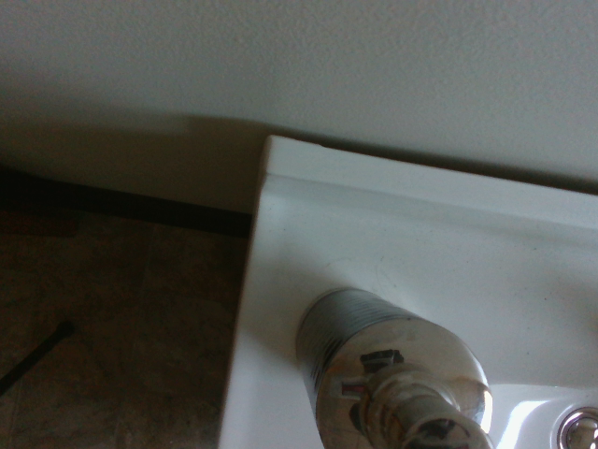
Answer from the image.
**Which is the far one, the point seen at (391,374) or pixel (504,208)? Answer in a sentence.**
I'd go with pixel (504,208).

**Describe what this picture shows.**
A shiny bottle-like container stands on the corner of a white sink counter against a pale wall, with a dark floor to the left.

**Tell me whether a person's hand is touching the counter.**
No, no hand is visible.

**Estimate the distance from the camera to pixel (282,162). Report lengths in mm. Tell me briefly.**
Depth: 289 millimeters.

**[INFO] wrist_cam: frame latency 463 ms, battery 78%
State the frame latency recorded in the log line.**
The recorded frame latency is 463 ms.

